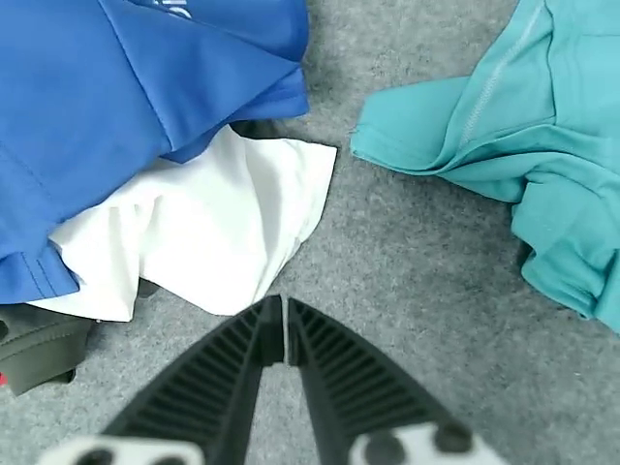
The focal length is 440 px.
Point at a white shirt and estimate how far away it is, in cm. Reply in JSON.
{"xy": [214, 233], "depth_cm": 22.2}
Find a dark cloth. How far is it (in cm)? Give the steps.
Position in the image: (39, 334)
Endpoints: (47, 311), (47, 382)
Size in the image = 382 - 311 = 71 px
Real size ≈ 3.6 cm
Depth = focal length × real size / size in the image = 440 × 3.6 / 71 = 22.3 cm
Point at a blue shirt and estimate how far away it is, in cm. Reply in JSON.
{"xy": [117, 97], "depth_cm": 17.1}
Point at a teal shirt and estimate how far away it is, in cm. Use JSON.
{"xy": [542, 145], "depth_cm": 27.3}
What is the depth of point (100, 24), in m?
0.165
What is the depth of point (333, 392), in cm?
9.2
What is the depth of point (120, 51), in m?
0.168
